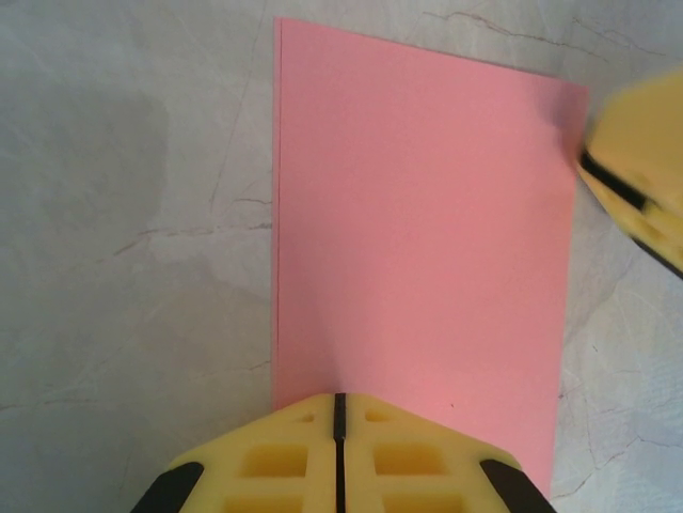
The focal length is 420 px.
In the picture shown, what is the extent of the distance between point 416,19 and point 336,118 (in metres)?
0.028

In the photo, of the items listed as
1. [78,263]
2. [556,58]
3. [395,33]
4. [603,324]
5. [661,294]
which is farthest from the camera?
[661,294]

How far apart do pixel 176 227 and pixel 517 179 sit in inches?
3.47

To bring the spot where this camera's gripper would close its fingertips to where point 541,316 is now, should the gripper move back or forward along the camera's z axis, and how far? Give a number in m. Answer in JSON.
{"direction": "forward", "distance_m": 0.039}

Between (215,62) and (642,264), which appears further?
(642,264)

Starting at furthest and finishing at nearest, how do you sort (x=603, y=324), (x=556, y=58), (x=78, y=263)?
(x=603, y=324) > (x=556, y=58) > (x=78, y=263)

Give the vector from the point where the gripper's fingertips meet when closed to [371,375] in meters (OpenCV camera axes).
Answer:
(0.008, -0.008, 0.006)

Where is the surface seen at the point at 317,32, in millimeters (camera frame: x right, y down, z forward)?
(-3, -41, 75)

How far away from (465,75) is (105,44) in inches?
2.90

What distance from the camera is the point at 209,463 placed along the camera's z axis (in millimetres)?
62

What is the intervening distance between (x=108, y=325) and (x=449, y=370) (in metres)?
0.084

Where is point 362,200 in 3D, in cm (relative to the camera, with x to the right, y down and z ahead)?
(0.6, -1.2, 8.7)

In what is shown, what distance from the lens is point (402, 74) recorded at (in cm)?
8.7

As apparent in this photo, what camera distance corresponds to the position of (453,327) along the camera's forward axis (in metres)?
0.110

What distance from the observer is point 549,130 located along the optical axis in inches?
4.55

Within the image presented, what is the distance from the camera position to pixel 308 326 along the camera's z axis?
3.40 inches

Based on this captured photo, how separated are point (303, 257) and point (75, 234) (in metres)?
0.039

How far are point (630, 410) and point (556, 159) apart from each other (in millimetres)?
132

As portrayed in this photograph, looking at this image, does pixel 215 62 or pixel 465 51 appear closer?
pixel 215 62

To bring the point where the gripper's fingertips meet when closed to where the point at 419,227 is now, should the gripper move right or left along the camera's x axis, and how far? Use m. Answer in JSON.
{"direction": "right", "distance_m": 0.019}

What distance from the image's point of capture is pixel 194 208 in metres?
0.070

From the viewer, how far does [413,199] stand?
0.095 meters

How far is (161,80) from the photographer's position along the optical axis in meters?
0.064

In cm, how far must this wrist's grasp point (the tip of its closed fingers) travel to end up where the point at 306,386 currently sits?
1.1

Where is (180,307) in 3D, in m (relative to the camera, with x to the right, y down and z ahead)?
(-0.027, 0.008, 0.072)

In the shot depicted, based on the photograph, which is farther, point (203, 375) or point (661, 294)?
point (661, 294)

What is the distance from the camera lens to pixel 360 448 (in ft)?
0.217
